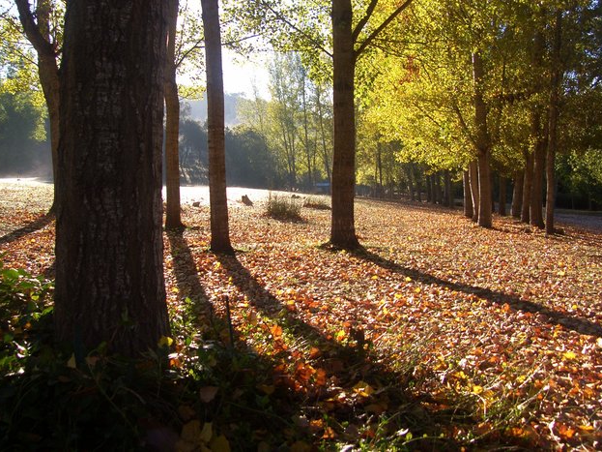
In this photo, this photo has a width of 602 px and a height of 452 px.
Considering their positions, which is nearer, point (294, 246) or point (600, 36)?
point (294, 246)

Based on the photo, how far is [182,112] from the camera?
61483 mm

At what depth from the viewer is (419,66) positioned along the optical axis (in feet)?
45.4

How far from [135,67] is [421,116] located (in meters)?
14.6

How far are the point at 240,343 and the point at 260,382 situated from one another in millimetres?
758

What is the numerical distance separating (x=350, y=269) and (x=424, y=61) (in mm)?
5847

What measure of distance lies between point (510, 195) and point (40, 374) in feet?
192

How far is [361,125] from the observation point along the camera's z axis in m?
35.7

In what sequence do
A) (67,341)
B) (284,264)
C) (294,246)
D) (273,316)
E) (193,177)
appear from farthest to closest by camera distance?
(193,177) > (294,246) > (284,264) > (273,316) > (67,341)

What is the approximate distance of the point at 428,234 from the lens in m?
13.6

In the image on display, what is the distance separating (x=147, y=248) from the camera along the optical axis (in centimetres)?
275

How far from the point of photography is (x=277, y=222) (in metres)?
15.7

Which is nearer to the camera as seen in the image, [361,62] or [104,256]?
[104,256]

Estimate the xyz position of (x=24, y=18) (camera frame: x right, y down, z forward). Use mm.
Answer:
(-3591, -2687, 5949)

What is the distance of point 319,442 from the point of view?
7.75 ft

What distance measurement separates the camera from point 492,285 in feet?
21.8

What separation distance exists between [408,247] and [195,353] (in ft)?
27.2

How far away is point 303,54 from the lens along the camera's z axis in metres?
10.6

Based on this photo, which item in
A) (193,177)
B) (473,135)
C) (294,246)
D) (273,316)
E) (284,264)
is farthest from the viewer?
(193,177)

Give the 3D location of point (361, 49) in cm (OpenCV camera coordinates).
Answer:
(117, -337, 879)

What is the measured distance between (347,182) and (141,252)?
654 cm

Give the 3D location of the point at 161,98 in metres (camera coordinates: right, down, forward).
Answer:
(-0.85, -0.78, 2.81)

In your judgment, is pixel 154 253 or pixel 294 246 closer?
pixel 154 253
